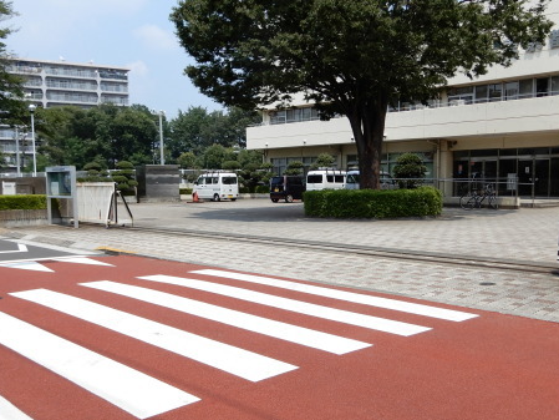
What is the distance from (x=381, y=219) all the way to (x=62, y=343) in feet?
44.9

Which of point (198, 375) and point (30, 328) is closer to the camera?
point (198, 375)

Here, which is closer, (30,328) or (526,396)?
(526,396)

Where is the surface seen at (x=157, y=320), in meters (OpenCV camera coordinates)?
(-1.30, 1.19, 5.83)

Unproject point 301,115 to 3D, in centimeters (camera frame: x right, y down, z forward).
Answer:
(174, -725, 4110)

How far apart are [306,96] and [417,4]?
7548mm

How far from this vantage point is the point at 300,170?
1540 inches

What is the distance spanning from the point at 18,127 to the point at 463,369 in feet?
116

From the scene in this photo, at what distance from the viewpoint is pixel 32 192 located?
19.2m

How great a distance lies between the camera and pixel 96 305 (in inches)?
260

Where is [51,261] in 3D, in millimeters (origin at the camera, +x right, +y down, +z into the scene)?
(-4355, 979, 10579)

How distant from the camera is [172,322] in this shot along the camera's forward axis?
5.77m

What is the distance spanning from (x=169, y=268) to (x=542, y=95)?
25482 millimetres

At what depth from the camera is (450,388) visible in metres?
3.82

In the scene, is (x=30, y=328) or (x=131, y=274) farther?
(x=131, y=274)

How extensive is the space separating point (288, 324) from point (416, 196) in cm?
1315

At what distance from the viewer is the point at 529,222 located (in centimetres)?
1686

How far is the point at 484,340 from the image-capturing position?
194 inches

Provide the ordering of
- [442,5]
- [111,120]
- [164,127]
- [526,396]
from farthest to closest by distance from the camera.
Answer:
[164,127] > [111,120] > [442,5] > [526,396]

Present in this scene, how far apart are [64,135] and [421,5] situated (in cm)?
6314

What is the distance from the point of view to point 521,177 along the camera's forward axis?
29053 mm

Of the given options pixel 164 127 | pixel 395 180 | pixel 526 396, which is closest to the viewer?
pixel 526 396

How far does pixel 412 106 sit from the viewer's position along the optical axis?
107 feet
